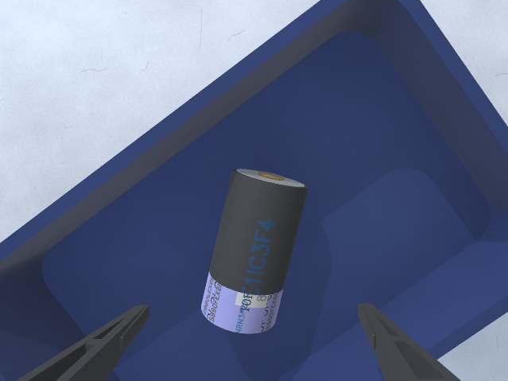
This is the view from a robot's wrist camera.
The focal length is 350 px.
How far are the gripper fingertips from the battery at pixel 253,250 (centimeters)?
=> roughly 2.6cm
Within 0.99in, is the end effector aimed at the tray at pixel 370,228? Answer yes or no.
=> no
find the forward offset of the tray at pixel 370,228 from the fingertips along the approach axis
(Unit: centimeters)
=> roughly 5.4cm
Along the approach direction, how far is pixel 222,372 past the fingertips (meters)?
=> roughly 0.056m
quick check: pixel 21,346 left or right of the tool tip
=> left
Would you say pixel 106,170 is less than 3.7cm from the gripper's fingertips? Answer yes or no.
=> no
